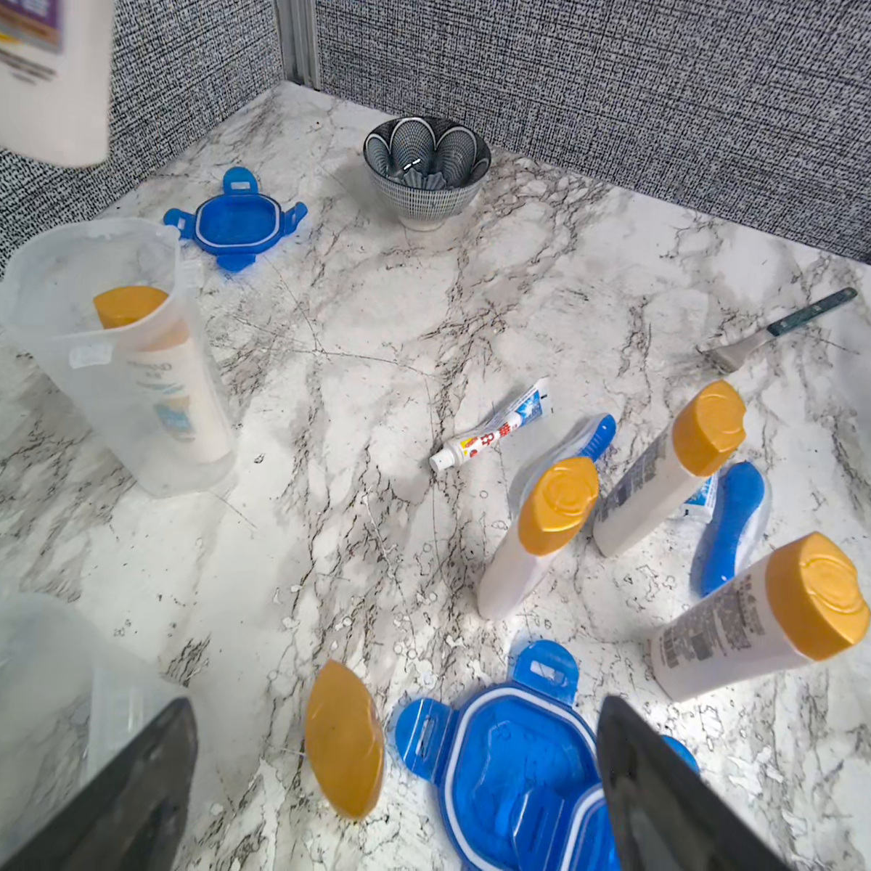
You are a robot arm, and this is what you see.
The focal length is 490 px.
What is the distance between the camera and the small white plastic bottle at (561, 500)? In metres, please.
~0.190 metres
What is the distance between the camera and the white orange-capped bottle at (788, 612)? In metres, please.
~0.182 metres
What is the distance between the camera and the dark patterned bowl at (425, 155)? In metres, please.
~0.469 metres
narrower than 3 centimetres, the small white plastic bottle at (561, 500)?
Yep
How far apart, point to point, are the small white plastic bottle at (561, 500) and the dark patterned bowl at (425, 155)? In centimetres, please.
~39.7 centimetres
